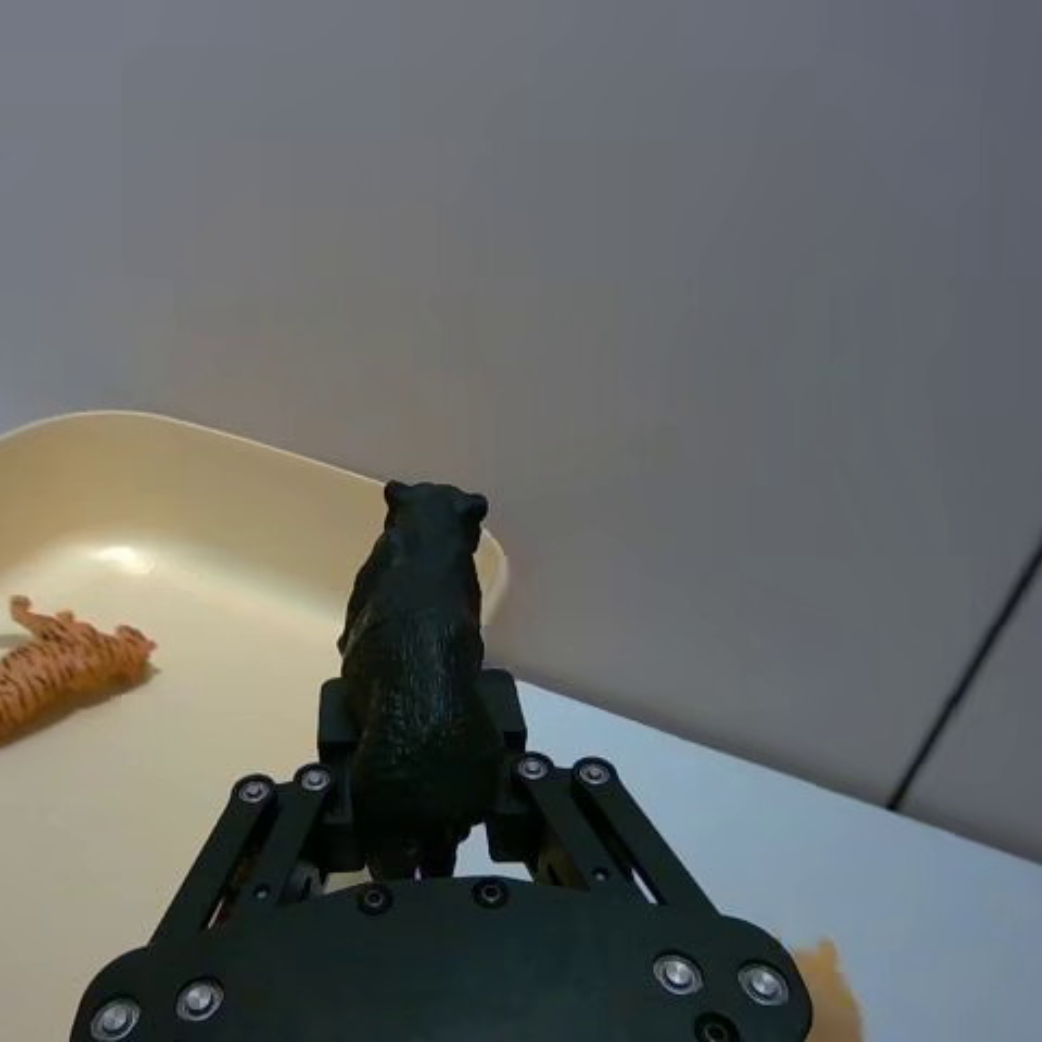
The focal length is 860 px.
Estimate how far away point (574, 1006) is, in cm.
10.0
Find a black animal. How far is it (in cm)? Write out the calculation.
Position in the image: (426, 765)
Opposite edges: (346, 683), (476, 675)
Size in pixels = sqrt((476 - 346)^2 + (683 - 675)^2) = 130 px
Actual size: about 2.3 cm
Depth = focal length * actual size / size in pixels = 860 * 2.3 / 130 = 15.2 cm
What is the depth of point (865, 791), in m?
0.371
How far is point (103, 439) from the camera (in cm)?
43.3
